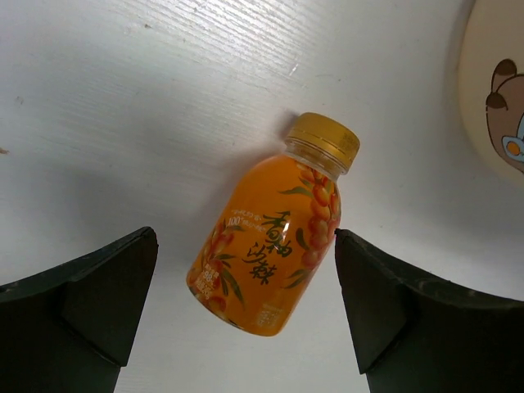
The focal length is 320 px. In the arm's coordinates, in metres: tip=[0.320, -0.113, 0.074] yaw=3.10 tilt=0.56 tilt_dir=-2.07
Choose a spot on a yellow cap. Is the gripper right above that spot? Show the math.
Yellow cap: at (313, 128)
Where the gripper would land: (238, 223)
Offset right in the picture ~ 0.045 m
Offset up in the picture ~ 0.042 m
Picture right, in the arm's axes = (cos(yaw), sin(yaw)) = (cos(3.10), sin(3.10)) = (-0.999, 0.042)
Picture up, in the arm's axes = (-sin(yaw), cos(yaw)) = (-0.042, -0.999)
Move = offset right * picture right + offset up * picture up = 0.045 * (-0.999, 0.042) + 0.042 * (-0.042, -0.999) = (-0.047, -0.040) m
Goal = tip + move = (0.320, -0.113) + (-0.047, -0.040) = (0.273, -0.153) m
Distance to move = sqrt((-0.047)**2 + (-0.040)**2) = 0.062 m
Lined up (within 0.02 m)? 0.062 >= 0.02, so no
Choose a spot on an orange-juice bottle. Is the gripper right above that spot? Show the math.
Orange-juice bottle: at (257, 262)
Where the gripper would land: (238, 223)
Offset right in the picture ~ 0.006 m
Offset up in the picture ~ -0.015 m
Picture right, in the arm's axes = (cos(yaw), sin(yaw)) = (cos(3.10), sin(3.10)) = (-0.999, 0.042)
Picture up, in the arm's axes = (-sin(yaw), cos(yaw)) = (-0.042, -0.999)
Move = offset right * picture right + offset up * picture up = 0.006 * (-0.999, 0.042) + (-0.015) * (-0.042, -0.999) = (-0.005, 0.015) m
Goal = tip + move = (0.320, -0.113) + (-0.005, 0.015) = (0.315, -0.098) m
Distance to move = sqrt((-0.005)**2 + 0.015**2) = 0.016 m
Lined up (within 0.02 m)? 0.016 < 0.02, so yes
